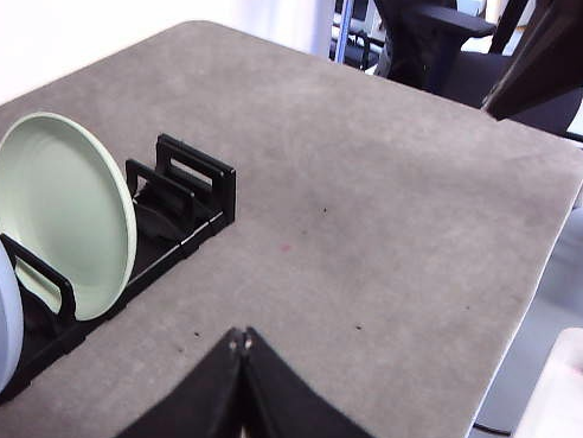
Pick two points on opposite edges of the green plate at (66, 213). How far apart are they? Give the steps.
Actual size ≈ 18.6 cm
Edges: (4, 137), (129, 276)
Size in the image = √((129 − 4)² + (276 − 137)²) = 187 px
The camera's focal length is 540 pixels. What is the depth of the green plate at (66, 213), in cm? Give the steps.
Depth = focal length × actual size ÷ size in the image = 540 × 18.6 ÷ 187 = 53.7 cm
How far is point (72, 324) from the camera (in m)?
0.516
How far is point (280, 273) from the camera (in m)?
0.599
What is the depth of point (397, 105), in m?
0.876
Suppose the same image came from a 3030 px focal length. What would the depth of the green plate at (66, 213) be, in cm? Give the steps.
Depth = focal length × actual size ÷ size in the image = 3030 × 18.6 ÷ 187 = 301.4 cm
